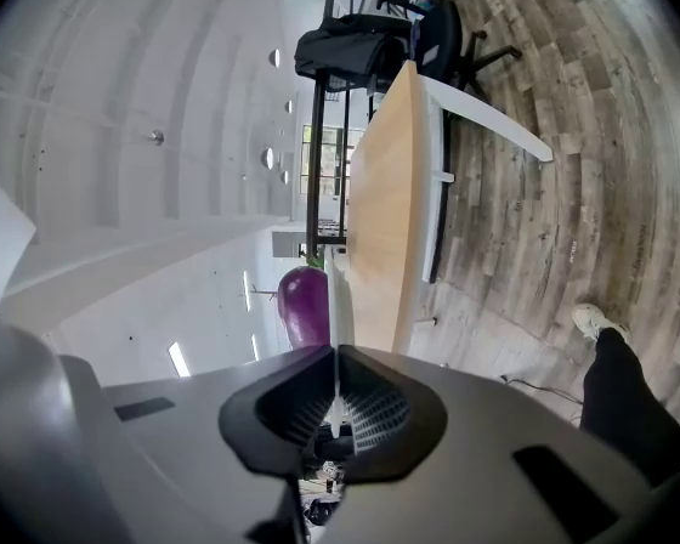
the spot at (207,174) depth from viewpoint: 9.9ft
depth at the spot at (396,91): 1.1ft
the spot at (437,213) z distance from camera: 3.6ft
the spot at (237,353) distance to camera: 16.3ft
point-to-point distance the spot at (437,213)–the spot at (237,353): 20.2ft
distance from camera to the spot at (400,312): 1.3ft
the spot at (361,92) z distance from camera: 16.7ft
3D dist the spot at (396,91) to the spot at (361,92): 26.0ft
